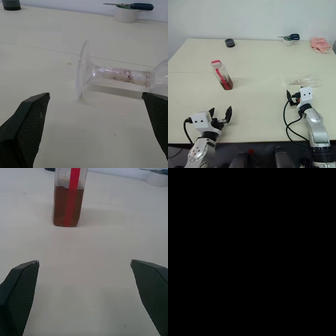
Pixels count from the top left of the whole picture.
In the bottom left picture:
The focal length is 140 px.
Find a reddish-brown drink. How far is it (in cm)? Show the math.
Pixel: (62, 208)
Edge pixels: (53, 196), (82, 197)
Span in the image = √((82 - 53)² + (197 - 196)²) = 29 px
True span ≈ 4.2 cm
Distance = focal length × true span / span in the image = 140 × 4.2 / 29 = 20.3 cm
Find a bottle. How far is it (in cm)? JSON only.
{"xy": [69, 196], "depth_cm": 19.9}
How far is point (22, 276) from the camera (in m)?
0.07
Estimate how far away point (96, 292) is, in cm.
12.8
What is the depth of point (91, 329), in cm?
10.5
